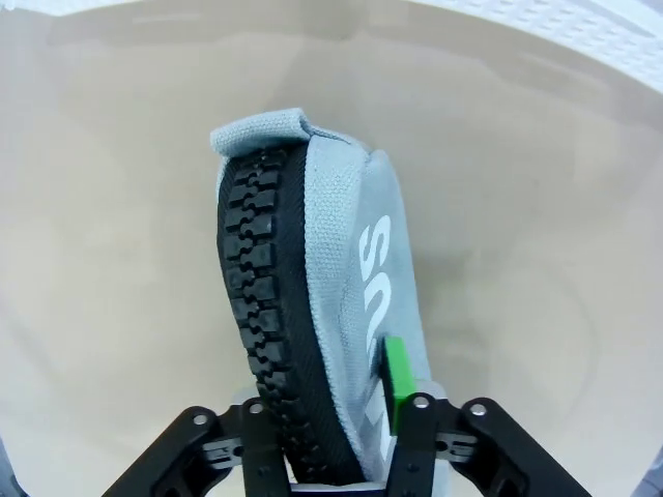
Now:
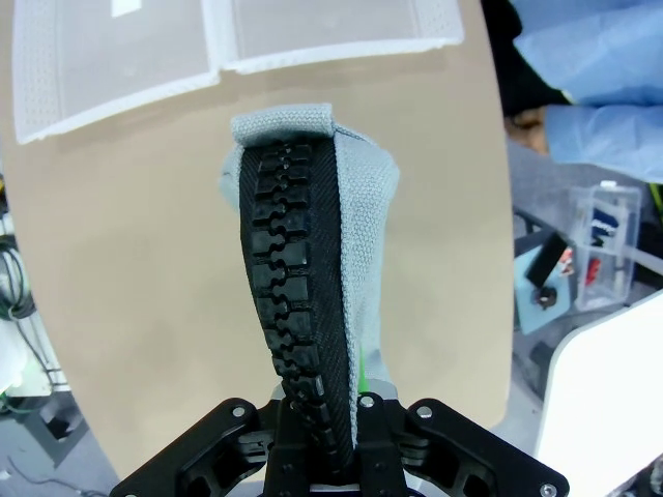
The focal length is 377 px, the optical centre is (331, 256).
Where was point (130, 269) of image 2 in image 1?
[67, 266]
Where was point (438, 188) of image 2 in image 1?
[628, 349]
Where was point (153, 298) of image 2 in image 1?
[87, 327]
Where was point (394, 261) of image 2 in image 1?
hidden
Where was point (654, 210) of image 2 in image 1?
out of view
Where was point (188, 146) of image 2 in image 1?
[223, 90]
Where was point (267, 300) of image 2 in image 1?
on the gripper
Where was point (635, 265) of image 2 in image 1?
out of view
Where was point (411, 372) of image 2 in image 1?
out of view
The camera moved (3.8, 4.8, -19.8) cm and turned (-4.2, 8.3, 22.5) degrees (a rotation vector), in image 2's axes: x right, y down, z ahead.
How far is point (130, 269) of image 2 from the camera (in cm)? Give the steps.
In image 1: (67, 266)
Lens distortion: too large to triangulate
Depth ≈ 37.6 cm
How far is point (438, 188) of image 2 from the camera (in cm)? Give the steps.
In image 1: (628, 349)
Lens distortion: too large to triangulate
Depth ≈ 38.9 cm
